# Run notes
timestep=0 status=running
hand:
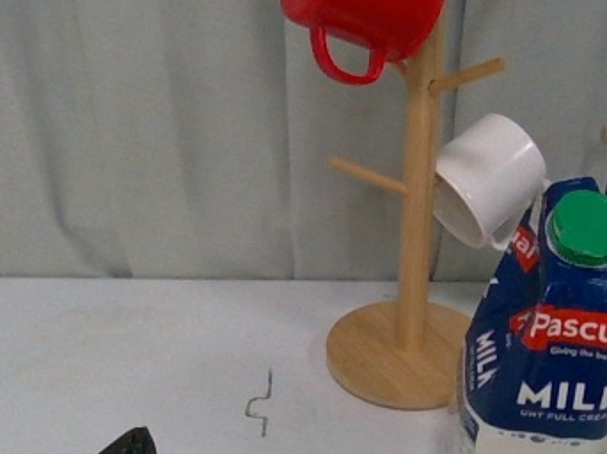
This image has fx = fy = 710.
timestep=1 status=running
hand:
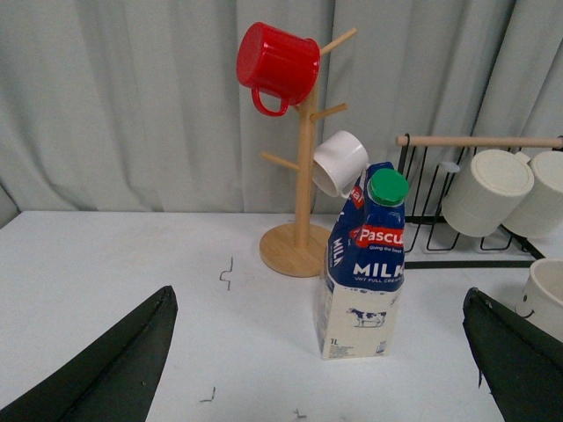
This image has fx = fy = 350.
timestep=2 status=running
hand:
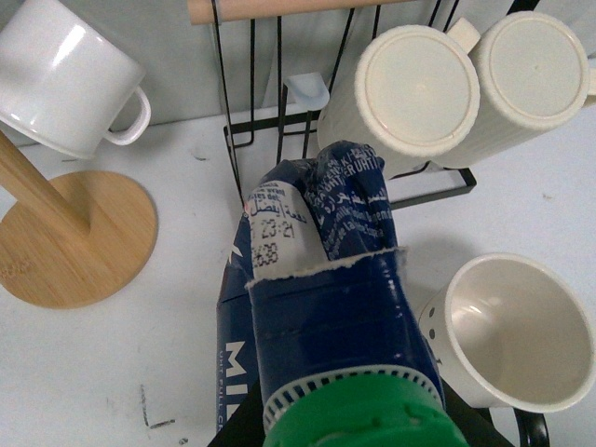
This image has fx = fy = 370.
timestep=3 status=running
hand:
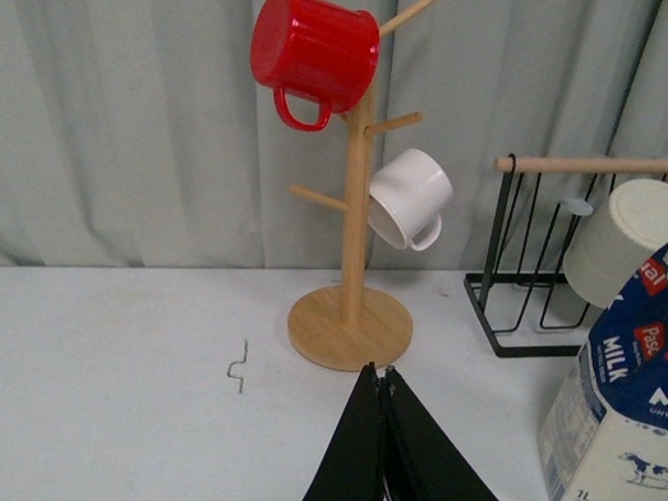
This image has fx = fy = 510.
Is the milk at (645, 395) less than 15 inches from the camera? Yes.
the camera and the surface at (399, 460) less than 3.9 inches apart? Yes.
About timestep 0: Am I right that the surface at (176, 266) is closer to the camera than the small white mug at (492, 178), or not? No.
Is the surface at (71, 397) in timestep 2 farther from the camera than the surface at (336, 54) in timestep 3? No.
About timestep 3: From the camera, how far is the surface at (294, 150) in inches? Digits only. 19.9
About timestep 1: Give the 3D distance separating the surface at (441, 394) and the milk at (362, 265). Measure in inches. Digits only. 6.7
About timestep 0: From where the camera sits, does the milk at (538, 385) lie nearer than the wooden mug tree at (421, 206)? Yes.
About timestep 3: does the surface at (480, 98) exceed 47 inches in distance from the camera No.
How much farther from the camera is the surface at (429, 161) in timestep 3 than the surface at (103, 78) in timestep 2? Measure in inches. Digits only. 9.9
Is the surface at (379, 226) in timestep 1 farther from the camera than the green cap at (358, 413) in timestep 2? Yes.
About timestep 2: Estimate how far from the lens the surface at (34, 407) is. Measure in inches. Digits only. 10.2
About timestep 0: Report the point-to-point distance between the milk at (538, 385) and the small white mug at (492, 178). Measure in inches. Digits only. 7.9
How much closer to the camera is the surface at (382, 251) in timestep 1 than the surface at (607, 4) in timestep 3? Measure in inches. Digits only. 5.7
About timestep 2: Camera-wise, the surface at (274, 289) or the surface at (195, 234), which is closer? surface at (274, 289)
